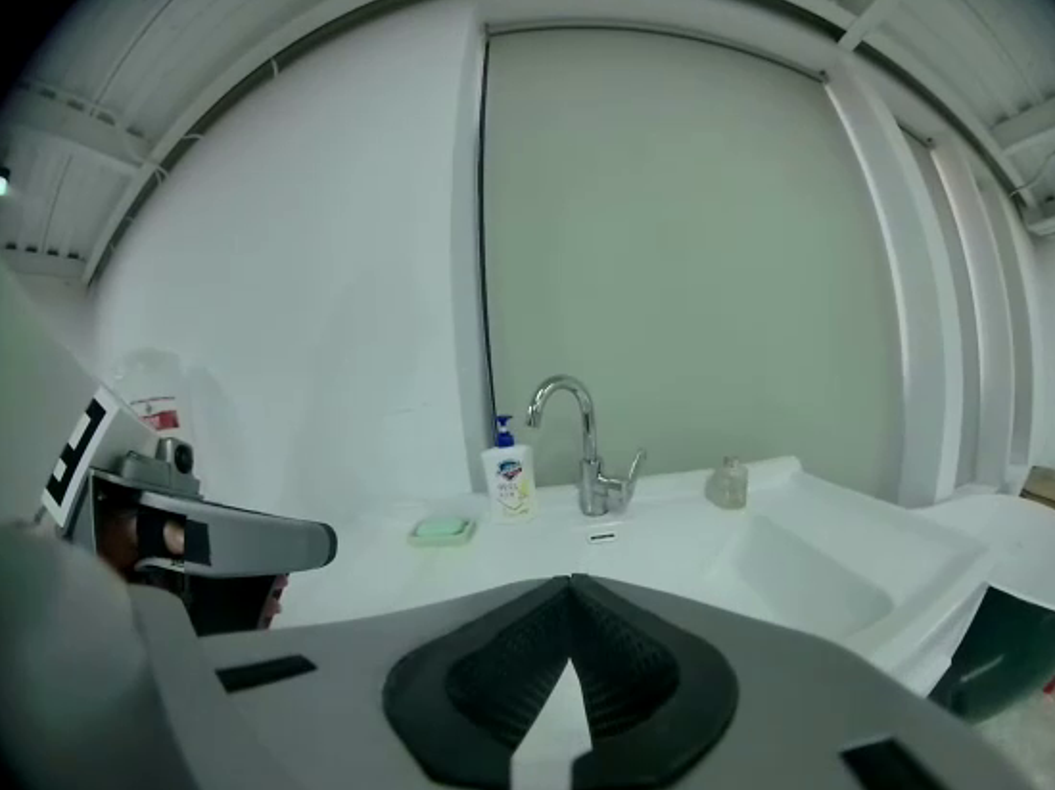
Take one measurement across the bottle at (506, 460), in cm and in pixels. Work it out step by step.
Physical size: about 19.2 cm
Edges: (501, 416), (514, 521)
Size in pixels = sqrt((514 - 501)^2 + (521 - 416)^2) = 106 px
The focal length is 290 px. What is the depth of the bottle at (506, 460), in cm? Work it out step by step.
Depth = focal length * physical size / size in pixels = 290 * 19.2 / 106 = 52.5 cm
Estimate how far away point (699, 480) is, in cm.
59.5
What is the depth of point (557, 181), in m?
0.648
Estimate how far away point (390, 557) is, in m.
0.442
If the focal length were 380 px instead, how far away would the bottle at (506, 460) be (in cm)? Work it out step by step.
Depth = focal length * physical size / size in pixels = 380 * 19.2 / 106 = 68.8 cm
